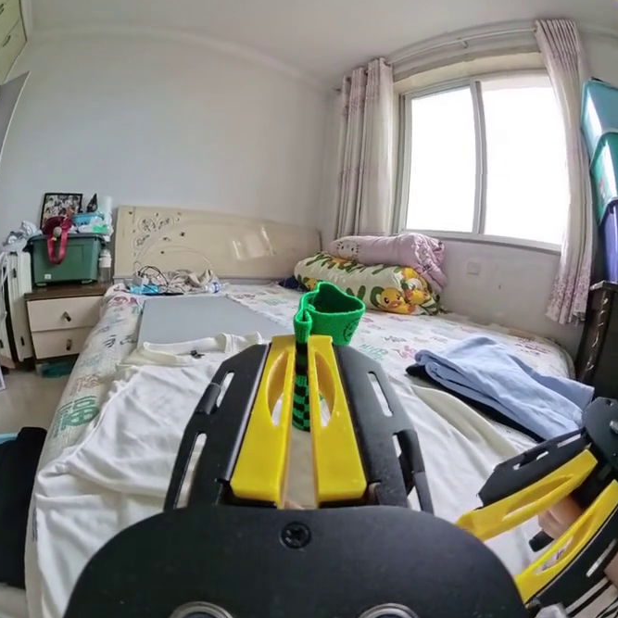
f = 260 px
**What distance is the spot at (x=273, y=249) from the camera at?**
Roughly 348 cm

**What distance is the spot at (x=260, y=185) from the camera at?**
Roughly 325 cm

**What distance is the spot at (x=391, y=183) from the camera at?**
Roughly 299 cm

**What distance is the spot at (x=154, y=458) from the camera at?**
Roughly 30 cm

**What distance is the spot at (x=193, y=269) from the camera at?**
Roughly 278 cm

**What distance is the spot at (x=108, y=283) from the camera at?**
Roughly 203 cm

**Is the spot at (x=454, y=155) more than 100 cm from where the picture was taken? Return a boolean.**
True

